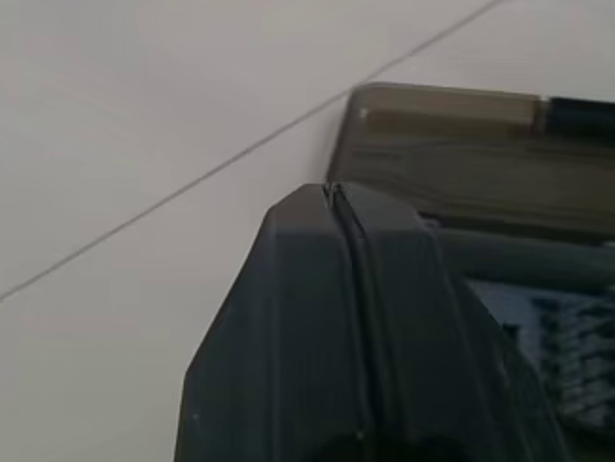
Input: Report the depth value at the surface at (14, 288). Report lengths in cm.
Output: 27
Input: If I'm looking through this camera, how far away is the surface at (398, 250)? Report lengths in cm.
Output: 7
Input: How much farther from the camera is the surface at (205, 199) than the surface at (555, 461)? Report lengths in cm.
Output: 23
Input: Find the real distance, not the image one, between the surface at (398, 250) and the surface at (555, 461). Report lengths in cm.
Output: 2
Input: Which is closer to where the photo was taken from, the surface at (288, 122) or the surface at (517, 319)?
Output: surface at (517, 319)
Input: What distance is there between the surface at (288, 122) and the surface at (14, 288)? Report lengths in cm.
Output: 13
Input: How far away from the viewer does the surface at (345, 97) sit? Report lengths in cm.
Output: 34
